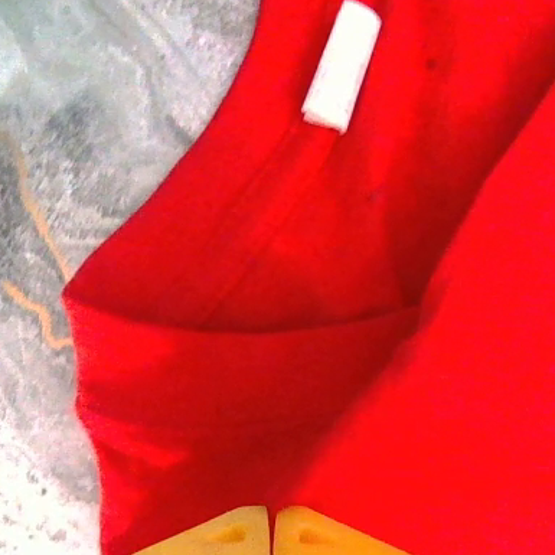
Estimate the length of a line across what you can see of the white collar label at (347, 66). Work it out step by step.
True size ≈ 1.1 cm
Endpoints: (320, 57), (365, 72)
Size in the image = √((365 - 320)² + (72 - 57)²) = 47 px
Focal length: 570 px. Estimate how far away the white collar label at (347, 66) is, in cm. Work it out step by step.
Depth = focal length × true size / size in the image = 570 × 1.1 / 47 = 13.3 cm
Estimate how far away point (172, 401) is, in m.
0.128
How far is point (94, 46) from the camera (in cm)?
12.9
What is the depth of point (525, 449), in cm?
13.3
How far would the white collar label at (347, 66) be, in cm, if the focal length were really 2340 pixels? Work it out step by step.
Depth = focal length × true size / size in the image = 2340 × 1.1 / 47 = 54.8 cm
